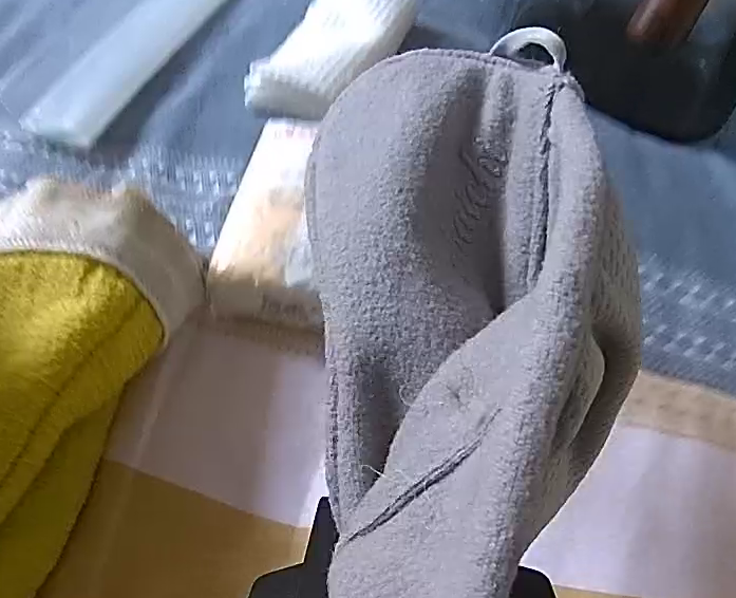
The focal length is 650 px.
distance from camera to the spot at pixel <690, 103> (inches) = 11.7
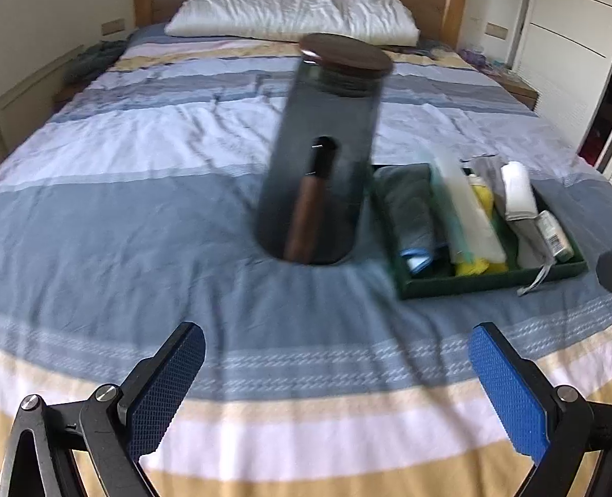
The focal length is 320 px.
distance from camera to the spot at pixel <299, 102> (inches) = 10.1
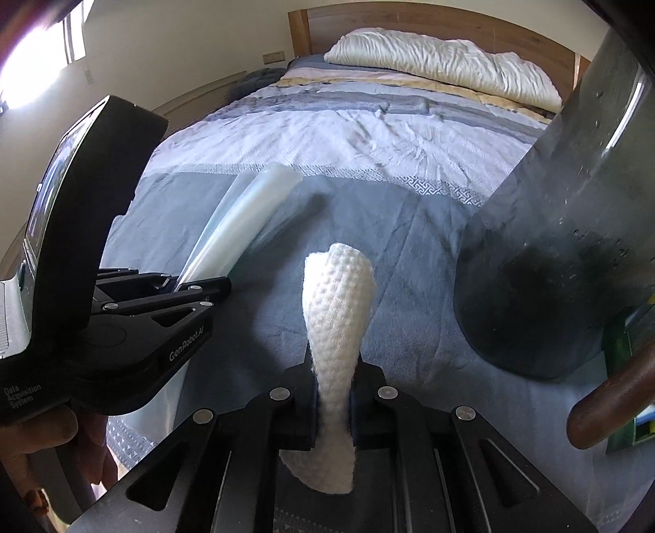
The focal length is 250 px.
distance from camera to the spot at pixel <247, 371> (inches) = 5.6
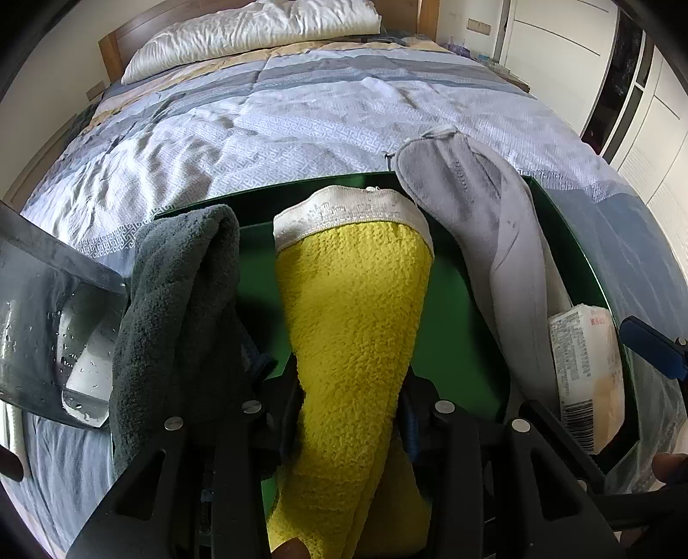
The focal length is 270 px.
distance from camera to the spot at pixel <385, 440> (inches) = 3.0
